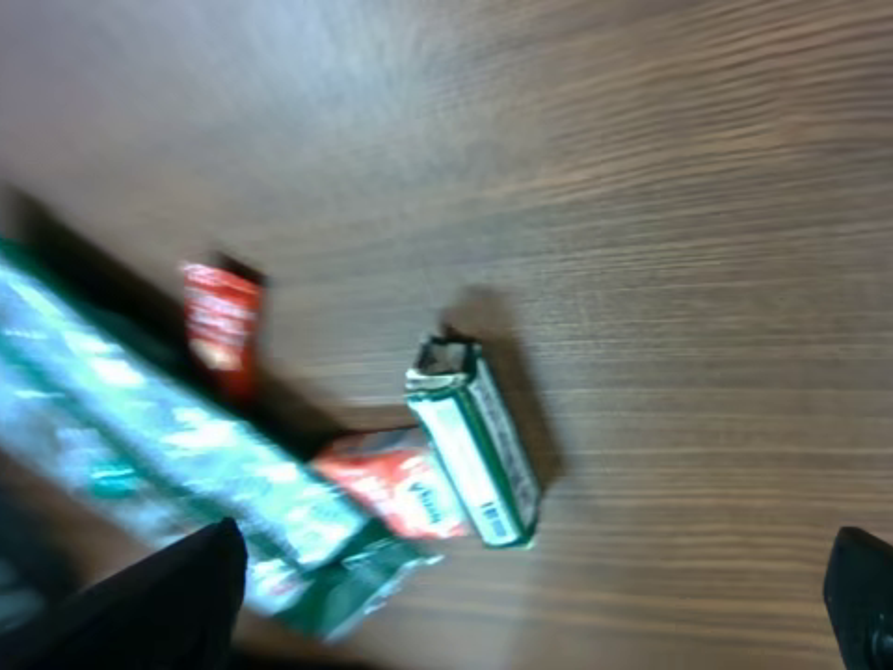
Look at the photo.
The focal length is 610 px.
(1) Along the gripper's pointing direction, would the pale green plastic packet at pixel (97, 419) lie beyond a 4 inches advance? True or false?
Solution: True.
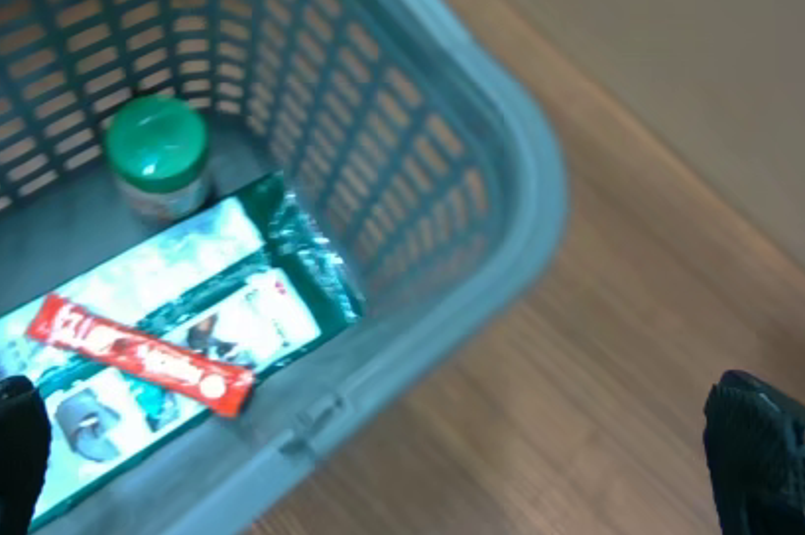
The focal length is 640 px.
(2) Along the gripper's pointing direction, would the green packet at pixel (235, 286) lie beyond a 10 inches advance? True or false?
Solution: True.
